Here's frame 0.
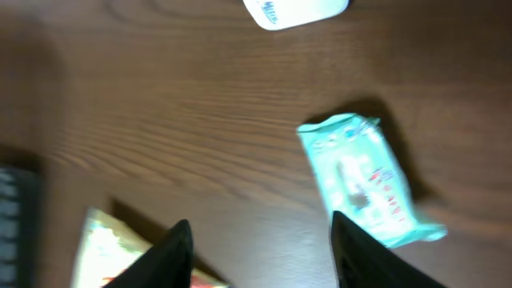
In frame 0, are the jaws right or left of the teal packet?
left
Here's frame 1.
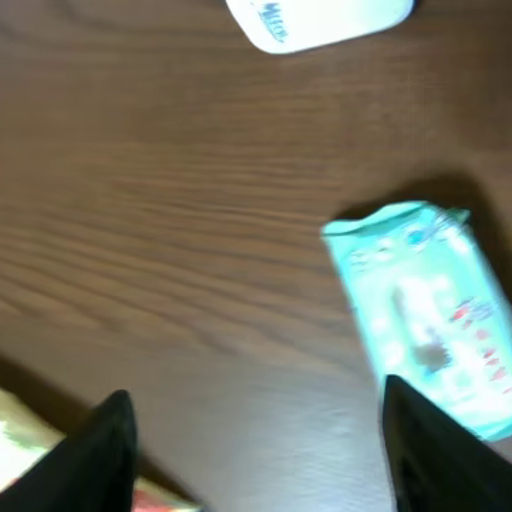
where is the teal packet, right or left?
right
